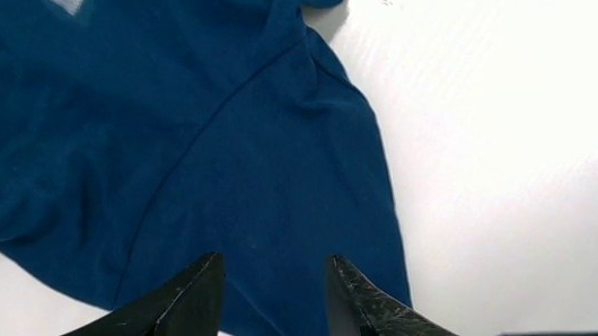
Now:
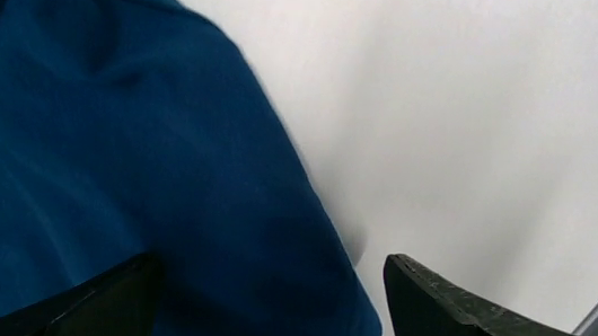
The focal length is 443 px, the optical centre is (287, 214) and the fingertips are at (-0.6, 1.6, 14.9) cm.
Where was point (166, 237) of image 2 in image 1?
[295, 217]
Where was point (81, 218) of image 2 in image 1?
[245, 192]
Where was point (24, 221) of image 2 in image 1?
[202, 189]
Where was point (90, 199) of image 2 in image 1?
[258, 179]
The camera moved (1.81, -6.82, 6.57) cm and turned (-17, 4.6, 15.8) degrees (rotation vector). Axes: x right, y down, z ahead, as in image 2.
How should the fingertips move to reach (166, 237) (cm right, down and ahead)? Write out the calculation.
Match in image 1: (295, 217)
Lens distortion: small
With the camera's turn undone = (295, 217) rotated by (17, -4.6, -15.8) degrees = (241, 86)
Disparity in y = 86 - 237 = -151 px
Pixels from centre = 86 - 214 = -128 px
Depth = (focal length · move down - pixels from centre · move ahead) / disparity = (443 · (-6.82) - (-128) · 6.57) / (-151) = (-3021.26 - (-840.96)) / (-151) = -2180.3 / (-151) = 14.4 cm
Right of the camera = (x - centre x) · depth / focal length = (166 - 287) · 14.4 / 443 = -3.9 cm
Down from the camera = (y - centre y) · depth / focal length = (237 - 214) · 14.4 / 443 = 0.7 cm
Offset = (right, down, depth) - fingertips = (-3.9, 0.7, 14.4) - (-0.6, 1.6, 14.9) = (-3.3, -0.9, -0.5) cm
Is that point where the fingertips would close? maybe
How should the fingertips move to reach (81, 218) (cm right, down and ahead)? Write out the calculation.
Match in image 1: (245, 192)
Lens distortion: small
With the camera's turn undone = (245, 192) rotated by (17, -4.6, -15.8) degrees = (182, 73)
Disparity in y = 73 - 218 = -145 px
Pixels from centre = 73 - 214 = -141 px
Depth = (focal length · move down - pixels from centre · move ahead) / disparity = (443 · (-6.82) - (-141) · 6.57) / (-145) = (-3021.26 - (-926.37)) / (-145) = -2094.89 / (-145) = 14.4 cm
Right of the camera = (x - centre x) · depth / focal length = (81 - 287) · 14.4 / 443 = -6.7 cm
Down from the camera = (y - centre y) · depth / focal length = (218 - 214) · 14.4 / 443 = 0.1 cm
Offset = (right, down, depth) - fingertips = (-6.7, 0.1, 14.4) - (-0.6, 1.6, 14.9) = (-6.1, -1.5, -0.5) cm
Is that point where the fingertips would close? no
